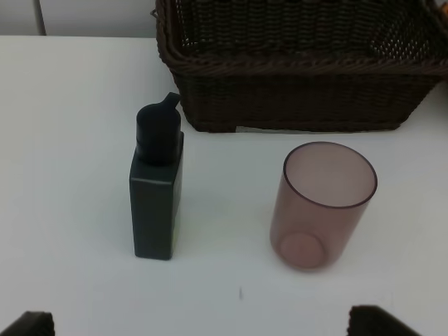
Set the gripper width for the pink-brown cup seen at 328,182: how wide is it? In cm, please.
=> 6.2
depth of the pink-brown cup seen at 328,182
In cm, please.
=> 41.1
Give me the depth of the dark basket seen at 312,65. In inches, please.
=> 18.2
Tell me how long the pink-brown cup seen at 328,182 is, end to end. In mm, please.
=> 108
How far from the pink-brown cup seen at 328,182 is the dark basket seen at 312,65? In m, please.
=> 0.119
